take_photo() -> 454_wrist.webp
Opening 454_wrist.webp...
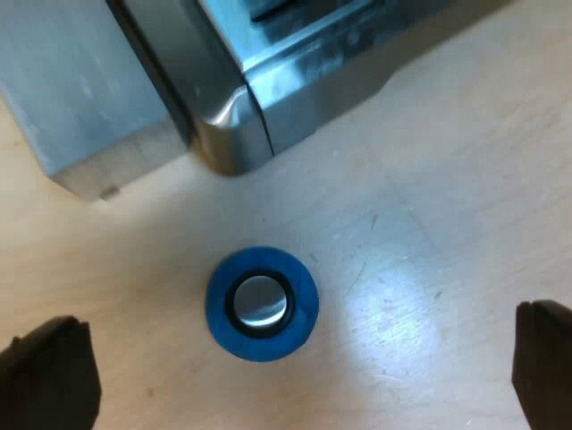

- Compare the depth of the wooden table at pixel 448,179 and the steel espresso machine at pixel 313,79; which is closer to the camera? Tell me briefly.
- The steel espresso machine is closer to the camera.
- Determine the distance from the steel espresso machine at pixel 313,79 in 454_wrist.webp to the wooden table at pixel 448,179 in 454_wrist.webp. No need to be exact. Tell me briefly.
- 9 centimeters or so.
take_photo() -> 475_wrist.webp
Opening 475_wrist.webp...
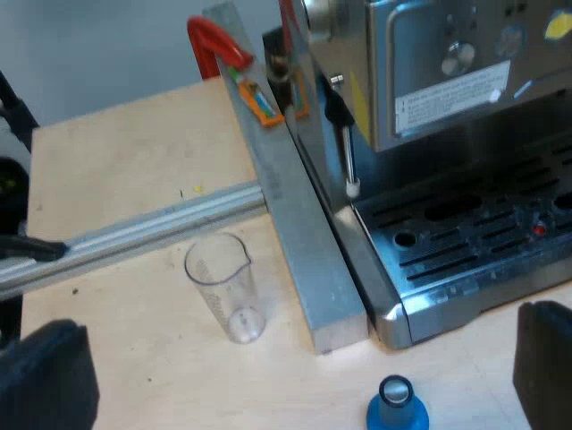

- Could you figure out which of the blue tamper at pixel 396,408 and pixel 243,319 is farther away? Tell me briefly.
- Pixel 243,319 is farther.
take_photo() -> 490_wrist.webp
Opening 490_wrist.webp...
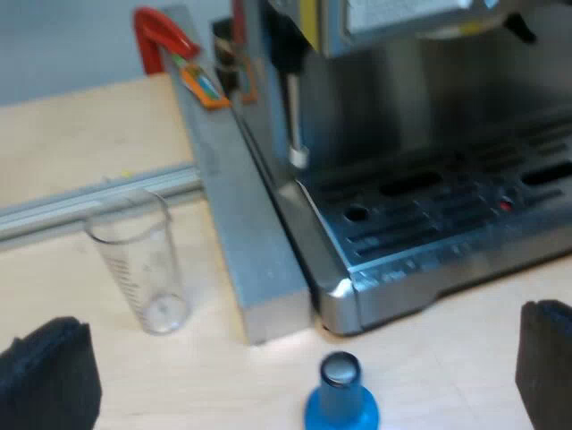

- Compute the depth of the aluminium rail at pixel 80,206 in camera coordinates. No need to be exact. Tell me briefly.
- Looks like 51 centimeters.
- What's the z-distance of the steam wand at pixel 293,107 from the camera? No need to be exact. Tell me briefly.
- About 42 centimeters from the camera.
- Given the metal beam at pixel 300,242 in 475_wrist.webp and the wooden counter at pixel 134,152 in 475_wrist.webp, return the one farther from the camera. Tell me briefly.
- The wooden counter, it's more distant.
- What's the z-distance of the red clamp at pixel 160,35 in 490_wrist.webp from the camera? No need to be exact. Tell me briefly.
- The depth is 67 centimeters.
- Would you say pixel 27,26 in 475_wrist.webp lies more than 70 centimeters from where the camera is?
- Yes
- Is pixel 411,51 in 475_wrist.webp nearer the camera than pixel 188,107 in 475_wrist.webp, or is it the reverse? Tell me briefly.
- pixel 411,51 in 475_wrist.webp
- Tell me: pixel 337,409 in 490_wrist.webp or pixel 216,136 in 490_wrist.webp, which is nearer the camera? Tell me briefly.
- The nearer one is pixel 337,409 in 490_wrist.webp.
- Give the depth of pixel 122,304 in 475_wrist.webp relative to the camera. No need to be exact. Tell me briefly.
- The depth is 57 centimeters.
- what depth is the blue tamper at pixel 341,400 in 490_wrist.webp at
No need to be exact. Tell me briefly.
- Roughly 32 centimeters.
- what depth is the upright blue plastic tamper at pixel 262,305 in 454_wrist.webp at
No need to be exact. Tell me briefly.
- Depth: 25 centimeters.
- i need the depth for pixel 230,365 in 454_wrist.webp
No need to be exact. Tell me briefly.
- Looks like 25 centimeters.
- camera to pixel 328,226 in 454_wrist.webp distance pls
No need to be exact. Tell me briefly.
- It's about 26 centimeters away.
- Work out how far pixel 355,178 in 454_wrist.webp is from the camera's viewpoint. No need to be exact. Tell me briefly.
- Pixel 355,178 in 454_wrist.webp sits about 26 centimeters away.
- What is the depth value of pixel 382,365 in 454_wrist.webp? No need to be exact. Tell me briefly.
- It's about 25 centimeters away.
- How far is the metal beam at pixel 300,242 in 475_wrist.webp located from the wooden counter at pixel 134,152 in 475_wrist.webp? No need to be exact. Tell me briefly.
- Close to 31 centimeters.
